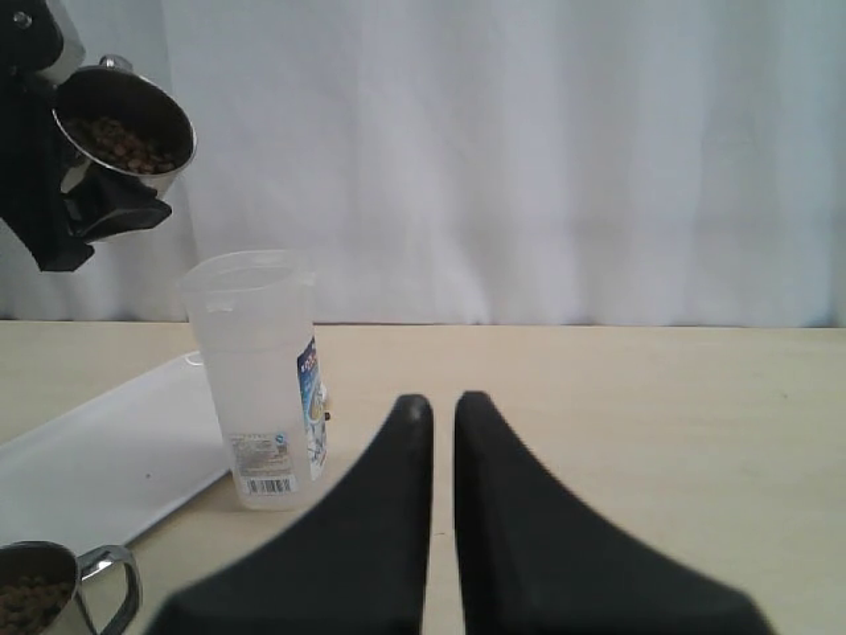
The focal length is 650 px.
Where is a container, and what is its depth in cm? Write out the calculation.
Position in the image: (258, 377)
Opposite edges: (242, 251), (277, 508)
Size in pixels = sqrt((277 - 242)^2 + (508 - 251)^2) = 259 px
True size: about 17.6 cm
Depth = focal length * true size / size in pixels = 650 * 17.6 / 259 = 44.2 cm
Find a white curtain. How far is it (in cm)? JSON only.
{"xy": [529, 159], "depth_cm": 64.2}
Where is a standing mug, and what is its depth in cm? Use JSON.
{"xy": [53, 597], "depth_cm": 32.2}
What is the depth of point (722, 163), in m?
0.614
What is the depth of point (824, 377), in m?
0.558
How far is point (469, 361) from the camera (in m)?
0.634
